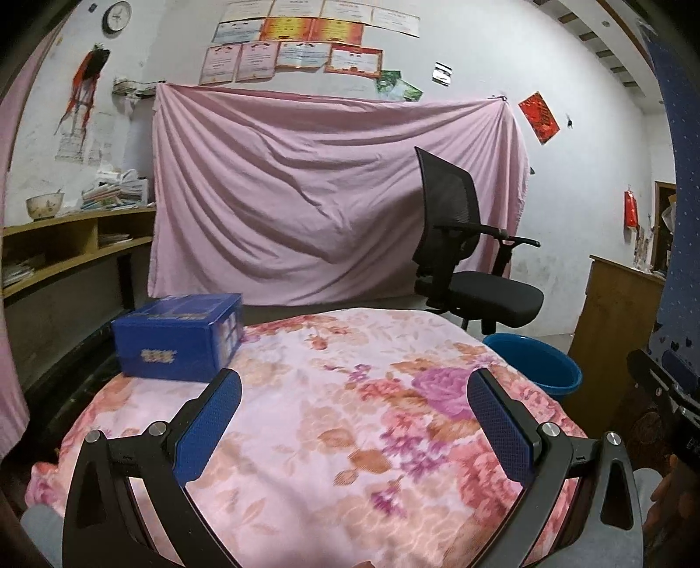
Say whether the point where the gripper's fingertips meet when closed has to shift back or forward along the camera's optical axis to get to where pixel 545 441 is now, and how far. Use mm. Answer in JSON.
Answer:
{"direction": "back", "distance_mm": 76}

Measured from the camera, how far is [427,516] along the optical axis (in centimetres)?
13.7

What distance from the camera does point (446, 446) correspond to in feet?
0.681

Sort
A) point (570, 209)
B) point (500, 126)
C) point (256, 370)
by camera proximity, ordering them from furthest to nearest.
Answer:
point (570, 209), point (500, 126), point (256, 370)

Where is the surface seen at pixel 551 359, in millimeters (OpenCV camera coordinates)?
(517, 168, 541)

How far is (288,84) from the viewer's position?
0.984 m

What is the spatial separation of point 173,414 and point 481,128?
5.518 ft

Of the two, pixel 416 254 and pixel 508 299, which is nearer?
pixel 508 299

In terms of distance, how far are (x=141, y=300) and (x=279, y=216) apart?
3.078ft

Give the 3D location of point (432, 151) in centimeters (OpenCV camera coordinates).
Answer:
(41.0, -72.2, 117.5)

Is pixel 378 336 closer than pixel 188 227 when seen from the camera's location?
Yes

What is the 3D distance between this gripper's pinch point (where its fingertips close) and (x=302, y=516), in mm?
123

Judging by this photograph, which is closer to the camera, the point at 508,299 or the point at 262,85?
the point at 508,299

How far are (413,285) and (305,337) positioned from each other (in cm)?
100.3

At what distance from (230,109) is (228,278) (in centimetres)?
80.8

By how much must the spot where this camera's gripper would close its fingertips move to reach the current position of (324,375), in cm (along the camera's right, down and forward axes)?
(-3.3, 6.5, 19.0)

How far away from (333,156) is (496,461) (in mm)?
1222

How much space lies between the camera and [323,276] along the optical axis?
1.242m

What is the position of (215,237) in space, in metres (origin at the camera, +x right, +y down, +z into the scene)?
(-0.602, -0.255, 1.069)

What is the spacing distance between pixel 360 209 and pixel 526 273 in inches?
47.06

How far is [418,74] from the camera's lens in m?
1.046

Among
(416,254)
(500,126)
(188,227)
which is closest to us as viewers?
(416,254)

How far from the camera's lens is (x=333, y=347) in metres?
0.420

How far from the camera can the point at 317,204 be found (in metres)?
1.147

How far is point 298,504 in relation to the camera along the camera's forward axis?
14.5cm

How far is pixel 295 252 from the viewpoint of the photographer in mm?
1191

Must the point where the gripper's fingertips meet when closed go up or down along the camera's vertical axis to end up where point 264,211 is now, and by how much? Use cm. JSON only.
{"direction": "up", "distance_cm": 39.9}
